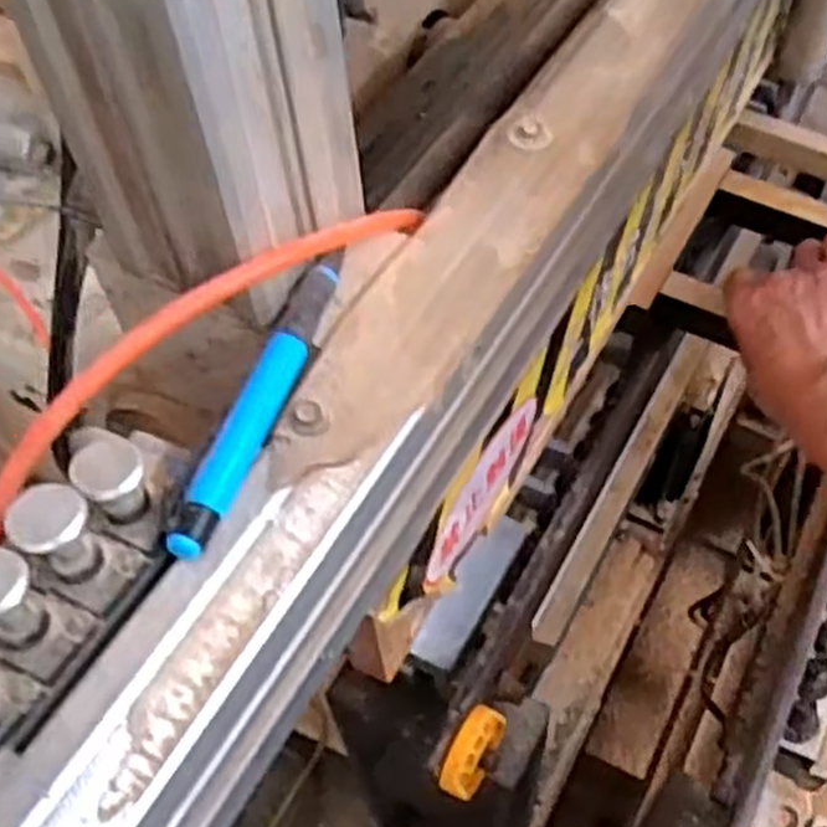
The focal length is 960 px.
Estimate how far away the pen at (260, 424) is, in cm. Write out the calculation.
Edges: (341, 256), (173, 557)
Actual size across the line of sight ~ 10.4 cm
Size in pixels = sqrt((341 - 173)**2 + (557 - 256)**2) = 345 px
Depth = focal length * actual size / size in pixels = 960 * 10.4 / 345 = 28.9 cm
